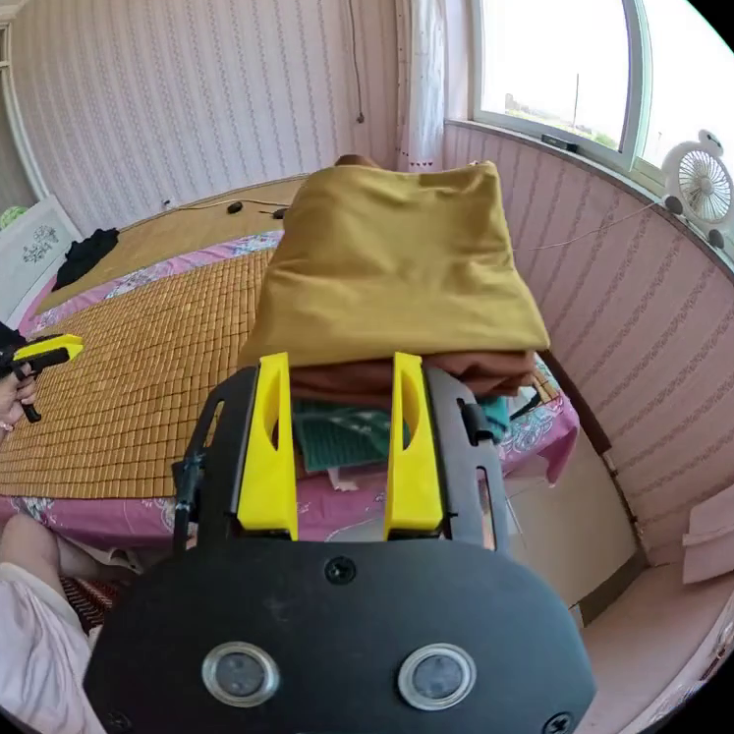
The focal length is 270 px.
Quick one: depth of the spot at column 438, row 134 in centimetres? Approx. 116.9 cm.
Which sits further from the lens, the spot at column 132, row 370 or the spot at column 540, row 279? The spot at column 540, row 279.
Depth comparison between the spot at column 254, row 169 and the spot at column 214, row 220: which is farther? The spot at column 254, row 169.
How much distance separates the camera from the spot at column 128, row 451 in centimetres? Approx. 42.8 cm.
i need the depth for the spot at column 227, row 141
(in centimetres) Approx. 116.9 cm.
